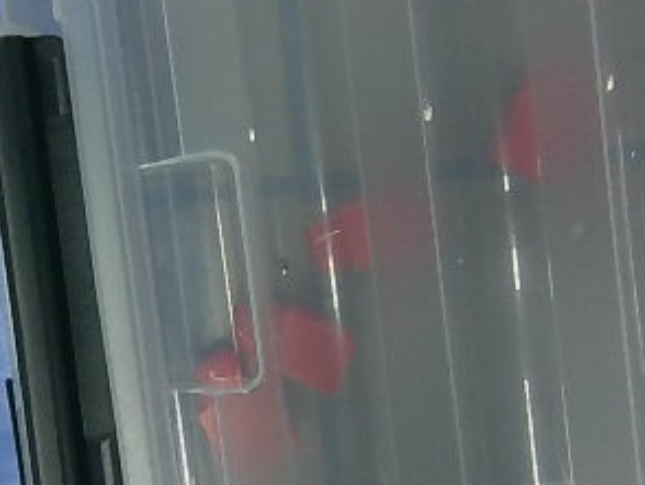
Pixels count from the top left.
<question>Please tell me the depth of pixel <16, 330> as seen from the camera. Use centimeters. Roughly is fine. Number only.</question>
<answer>35</answer>
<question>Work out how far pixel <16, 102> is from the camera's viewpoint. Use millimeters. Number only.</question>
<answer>338</answer>
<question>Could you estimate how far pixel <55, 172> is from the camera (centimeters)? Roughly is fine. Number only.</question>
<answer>35</answer>
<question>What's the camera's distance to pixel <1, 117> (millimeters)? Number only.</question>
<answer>337</answer>
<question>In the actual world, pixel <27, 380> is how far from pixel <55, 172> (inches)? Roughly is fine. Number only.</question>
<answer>3</answer>
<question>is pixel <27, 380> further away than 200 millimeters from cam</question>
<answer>Yes.</answer>
